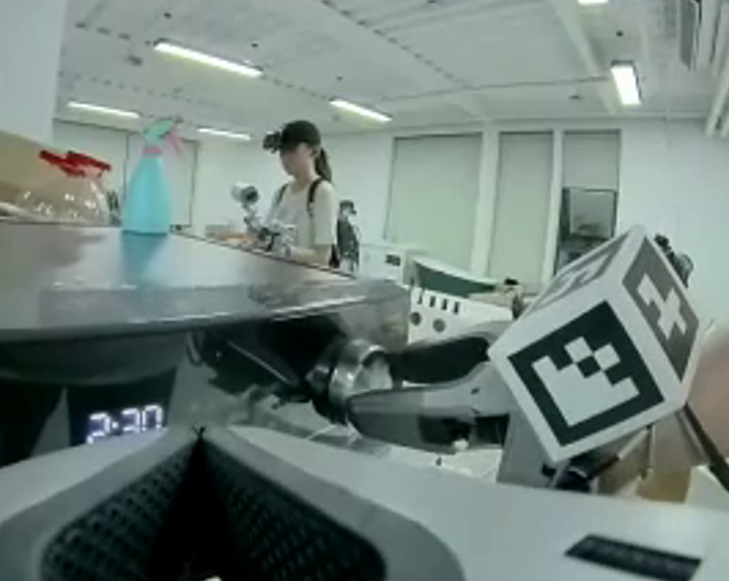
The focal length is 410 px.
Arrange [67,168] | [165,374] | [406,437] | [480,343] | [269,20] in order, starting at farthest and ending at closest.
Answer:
[269,20] > [67,168] > [480,343] > [406,437] > [165,374]

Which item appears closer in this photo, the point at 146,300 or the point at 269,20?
the point at 146,300

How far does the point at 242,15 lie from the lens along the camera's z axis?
9.763 ft

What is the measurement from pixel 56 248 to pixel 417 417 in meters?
0.352

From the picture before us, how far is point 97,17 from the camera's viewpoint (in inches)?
106.70

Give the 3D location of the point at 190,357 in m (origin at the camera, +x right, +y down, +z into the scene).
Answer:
(-0.087, 0.037, 0.202)

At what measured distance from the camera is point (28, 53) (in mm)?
1074

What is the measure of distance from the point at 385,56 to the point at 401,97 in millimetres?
1103

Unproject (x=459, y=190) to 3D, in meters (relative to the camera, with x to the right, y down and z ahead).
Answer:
(1.159, -1.159, 5.118)

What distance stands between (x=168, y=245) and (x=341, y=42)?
11.962 feet

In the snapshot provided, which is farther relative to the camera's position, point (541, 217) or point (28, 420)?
point (541, 217)

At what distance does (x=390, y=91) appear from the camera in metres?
4.980

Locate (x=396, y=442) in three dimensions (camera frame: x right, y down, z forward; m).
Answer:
(0.022, 0.092, 0.262)

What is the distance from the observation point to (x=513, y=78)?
436.6cm

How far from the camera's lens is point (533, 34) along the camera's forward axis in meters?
3.300

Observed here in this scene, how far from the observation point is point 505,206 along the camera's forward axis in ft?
16.989

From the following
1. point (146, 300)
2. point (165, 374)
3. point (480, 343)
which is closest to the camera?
point (165, 374)

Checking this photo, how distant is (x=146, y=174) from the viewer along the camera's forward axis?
22.23 inches

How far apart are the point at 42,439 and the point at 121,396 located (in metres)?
0.042

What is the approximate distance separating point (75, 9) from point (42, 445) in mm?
4120

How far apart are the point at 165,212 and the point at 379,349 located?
45.7 cm

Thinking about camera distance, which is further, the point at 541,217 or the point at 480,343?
the point at 541,217

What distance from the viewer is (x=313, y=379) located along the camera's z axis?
0.957 feet
